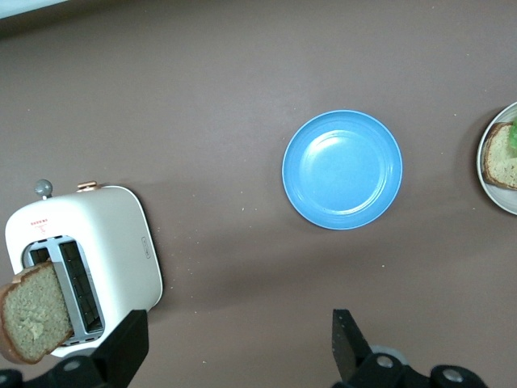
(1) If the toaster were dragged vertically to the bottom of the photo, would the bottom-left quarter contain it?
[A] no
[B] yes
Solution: [B]
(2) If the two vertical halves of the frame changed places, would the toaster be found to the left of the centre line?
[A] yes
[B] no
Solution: [B]
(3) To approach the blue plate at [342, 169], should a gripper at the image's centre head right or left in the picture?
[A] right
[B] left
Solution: [A]
